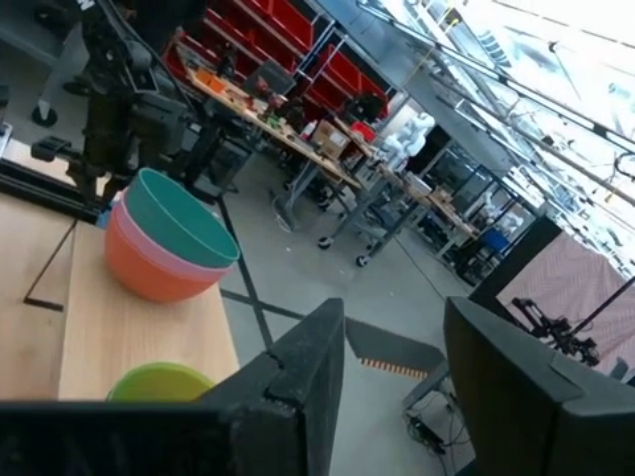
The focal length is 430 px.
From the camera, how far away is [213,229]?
0.56 meters

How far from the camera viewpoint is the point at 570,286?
421.4cm

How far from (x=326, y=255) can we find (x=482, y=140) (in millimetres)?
2668

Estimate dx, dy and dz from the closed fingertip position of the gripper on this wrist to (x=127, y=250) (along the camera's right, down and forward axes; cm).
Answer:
(-21.5, -0.6, 35.2)

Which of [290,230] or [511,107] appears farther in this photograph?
[511,107]

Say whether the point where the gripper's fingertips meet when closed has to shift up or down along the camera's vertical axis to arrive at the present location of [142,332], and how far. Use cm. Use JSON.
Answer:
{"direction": "down", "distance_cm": 8.4}

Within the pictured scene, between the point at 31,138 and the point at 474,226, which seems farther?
the point at 474,226

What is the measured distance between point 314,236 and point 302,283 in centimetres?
105.7

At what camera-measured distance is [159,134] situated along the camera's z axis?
0.62 meters

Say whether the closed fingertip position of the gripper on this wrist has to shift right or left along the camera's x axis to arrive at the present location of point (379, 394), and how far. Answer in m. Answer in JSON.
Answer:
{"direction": "right", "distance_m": 0.371}

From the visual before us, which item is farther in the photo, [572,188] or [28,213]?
[572,188]

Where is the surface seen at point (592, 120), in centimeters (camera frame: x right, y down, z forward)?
(274.2, -117.1, 404.6)

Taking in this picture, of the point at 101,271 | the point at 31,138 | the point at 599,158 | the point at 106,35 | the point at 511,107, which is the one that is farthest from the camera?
the point at 511,107

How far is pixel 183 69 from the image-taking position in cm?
304.4

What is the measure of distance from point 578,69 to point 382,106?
6.582ft

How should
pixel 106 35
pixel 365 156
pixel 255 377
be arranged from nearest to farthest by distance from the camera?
pixel 255 377, pixel 106 35, pixel 365 156

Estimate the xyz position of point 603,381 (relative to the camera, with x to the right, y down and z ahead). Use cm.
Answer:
(4.3, 2.1, 6.0)

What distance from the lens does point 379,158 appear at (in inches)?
148.56

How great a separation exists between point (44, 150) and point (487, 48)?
5210 millimetres

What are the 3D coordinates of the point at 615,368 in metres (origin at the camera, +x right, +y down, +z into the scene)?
(2.515, 1.100, 3.383)

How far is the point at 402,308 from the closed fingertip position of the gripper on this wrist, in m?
4.19

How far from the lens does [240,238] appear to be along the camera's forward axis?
10.301ft

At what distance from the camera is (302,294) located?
120.76 inches

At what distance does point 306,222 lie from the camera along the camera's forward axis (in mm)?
4295

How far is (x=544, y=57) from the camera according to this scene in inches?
169.61

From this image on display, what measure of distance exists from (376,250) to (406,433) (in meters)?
2.21

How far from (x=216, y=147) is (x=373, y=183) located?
1458mm
